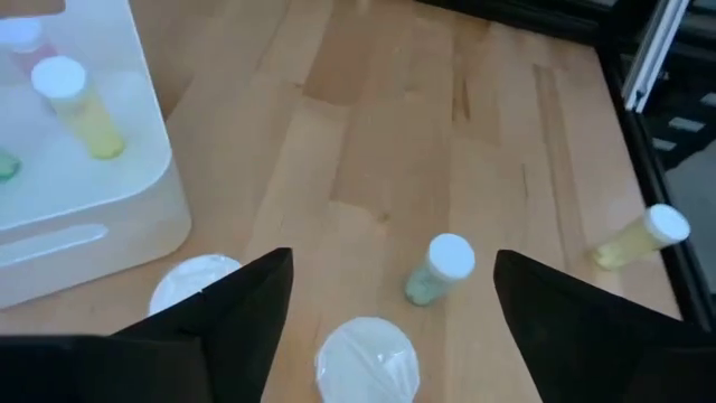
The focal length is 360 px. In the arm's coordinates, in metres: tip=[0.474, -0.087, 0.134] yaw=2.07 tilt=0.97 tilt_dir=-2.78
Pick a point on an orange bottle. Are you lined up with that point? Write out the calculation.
Orange bottle: at (366, 361)
Spot straight below the gripper: (355, 330)
Offset right in the image ≈ 0.004 m
Offset up in the image ≈ -0.013 m
Image right, in the arm's axes = (cos(yaw), sin(yaw)) = (cos(2.07), sin(2.07)) = (-0.479, 0.878)
Image up, in the arm's axes = (-sin(yaw), cos(yaw)) = (-0.878, -0.479)
Move = offset right * image right + offset up * image up = 0.004 * (-0.479, 0.878) + (-0.013) * (-0.878, -0.479) = (0.009, 0.010) m
New position = tip + move = (0.474, -0.087) + (0.009, 0.010) = (0.483, -0.077) m
Distance to move = sqrt(0.009^2 + 0.010^2) = 0.013 m
Lined up (within 0.02 m)? 0.013 < 0.02, so yes
